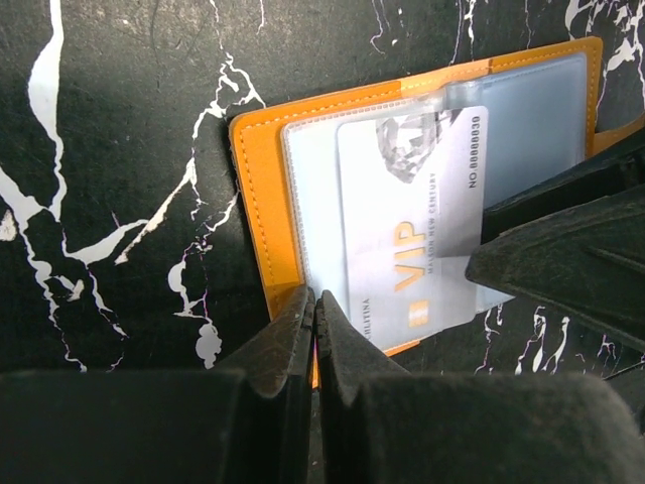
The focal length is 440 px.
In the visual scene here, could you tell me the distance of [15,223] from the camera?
0.110 meters

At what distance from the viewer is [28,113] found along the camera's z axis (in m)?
0.104

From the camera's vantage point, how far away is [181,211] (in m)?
0.128

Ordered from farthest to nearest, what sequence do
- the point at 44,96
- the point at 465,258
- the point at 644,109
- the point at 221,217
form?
the point at 644,109 > the point at 465,258 > the point at 221,217 > the point at 44,96

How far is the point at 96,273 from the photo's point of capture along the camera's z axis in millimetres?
122

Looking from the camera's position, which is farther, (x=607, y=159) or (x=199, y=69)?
(x=607, y=159)

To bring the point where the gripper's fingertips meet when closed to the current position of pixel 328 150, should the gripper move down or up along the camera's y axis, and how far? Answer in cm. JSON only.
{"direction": "up", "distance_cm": 4.7}

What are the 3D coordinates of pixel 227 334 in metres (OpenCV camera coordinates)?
(-0.032, 0.031, 0.146)

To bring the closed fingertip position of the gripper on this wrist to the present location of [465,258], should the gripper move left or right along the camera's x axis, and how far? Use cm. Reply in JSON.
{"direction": "right", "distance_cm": 5.8}

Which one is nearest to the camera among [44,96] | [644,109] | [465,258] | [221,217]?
[44,96]

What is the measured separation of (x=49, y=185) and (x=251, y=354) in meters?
0.070

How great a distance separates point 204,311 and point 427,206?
0.084 meters

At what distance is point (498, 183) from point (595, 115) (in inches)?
2.28

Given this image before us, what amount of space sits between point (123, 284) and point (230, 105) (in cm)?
6.1

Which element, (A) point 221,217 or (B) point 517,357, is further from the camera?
(B) point 517,357

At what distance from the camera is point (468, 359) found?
0.209 m

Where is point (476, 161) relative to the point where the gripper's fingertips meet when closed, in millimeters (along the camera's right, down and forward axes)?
(58, -48, 8)

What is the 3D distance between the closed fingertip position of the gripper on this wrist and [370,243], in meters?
0.027

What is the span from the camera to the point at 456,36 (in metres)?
0.152

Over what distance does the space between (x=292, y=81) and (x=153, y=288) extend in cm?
7.5

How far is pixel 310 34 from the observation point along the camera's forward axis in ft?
0.425

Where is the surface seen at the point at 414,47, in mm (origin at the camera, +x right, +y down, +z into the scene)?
(31, -65, 147)

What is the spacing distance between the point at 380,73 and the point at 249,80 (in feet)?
0.147

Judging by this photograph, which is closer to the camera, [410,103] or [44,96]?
[44,96]

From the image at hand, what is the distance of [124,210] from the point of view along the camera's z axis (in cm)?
12.0

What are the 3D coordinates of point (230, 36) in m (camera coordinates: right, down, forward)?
(-0.025, -0.057, 0.120)

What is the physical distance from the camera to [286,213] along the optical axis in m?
0.138
